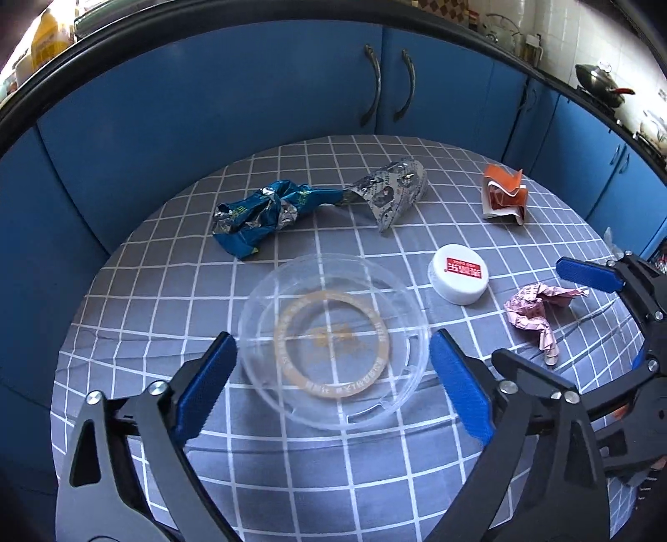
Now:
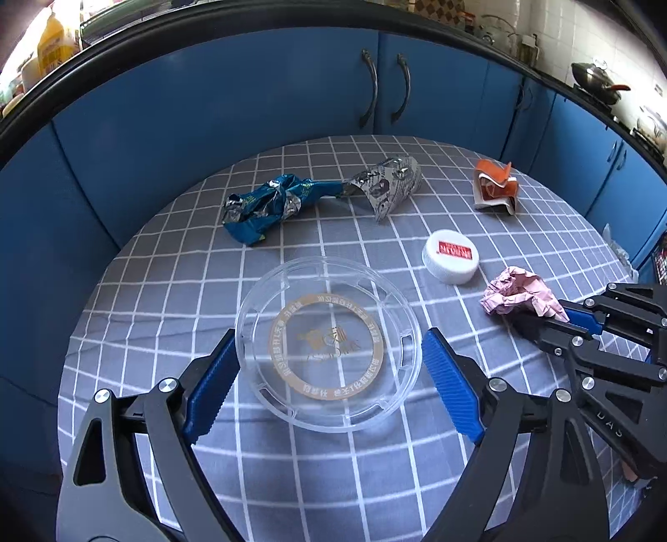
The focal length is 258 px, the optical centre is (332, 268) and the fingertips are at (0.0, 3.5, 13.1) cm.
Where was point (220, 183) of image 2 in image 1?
[212, 187]
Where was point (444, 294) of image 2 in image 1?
[451, 316]
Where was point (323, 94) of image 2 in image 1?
[323, 91]
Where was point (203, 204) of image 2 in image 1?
[193, 210]
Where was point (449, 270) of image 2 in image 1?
[457, 291]
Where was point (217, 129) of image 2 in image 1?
[209, 128]
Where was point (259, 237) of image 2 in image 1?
[251, 250]
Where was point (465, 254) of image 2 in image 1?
[474, 273]
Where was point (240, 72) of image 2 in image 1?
[235, 67]
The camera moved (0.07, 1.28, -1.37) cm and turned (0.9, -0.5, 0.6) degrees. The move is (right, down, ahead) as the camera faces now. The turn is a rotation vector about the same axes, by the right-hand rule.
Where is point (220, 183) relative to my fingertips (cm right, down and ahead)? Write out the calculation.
Match in image 1: (212, 187)
Lens distortion: large, but it has little effect on this depth
Corrected for the turn = (212, 187) rotated by (-0.9, 0.5, -0.6) degrees = (214, 193)
Shift in y = 193 − 183 = 10 px
Pixels from centre = 193 − 268 = -75 px
Depth = (focal length × move down − pixels from centre × move ahead) ÷ shift = (258 × 1.28 − (-75) × (-1.37)) ÷ 10 = (330.24 − 102.75) ÷ 10 = 227.49 ÷ 10 = 22.7 cm
Right of the camera ≈ -11.0 cm
Down from the camera ≈ -8.4 cm
Offset = (right, down, depth) − fingertips = (-11.0, -8.4, 22.7) − (0.0, 3.5, 13.1) = (-11.0, -11.9, 9.6) cm
Between the fingers? no
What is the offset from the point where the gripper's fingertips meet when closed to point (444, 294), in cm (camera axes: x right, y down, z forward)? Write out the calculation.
Match in image 1: (451, 316)
Lens distortion: too large to triangulate
Depth by eye ≈ 14.7 cm
Right of the camera ≈ 6.9 cm
Down from the camera ≈ 1.6 cm
Offset = (right, down, depth) − fingertips = (6.9, 1.6, 14.7) − (0.0, 3.5, 13.1) = (6.9, -1.9, 1.6) cm
Between the fingers? no
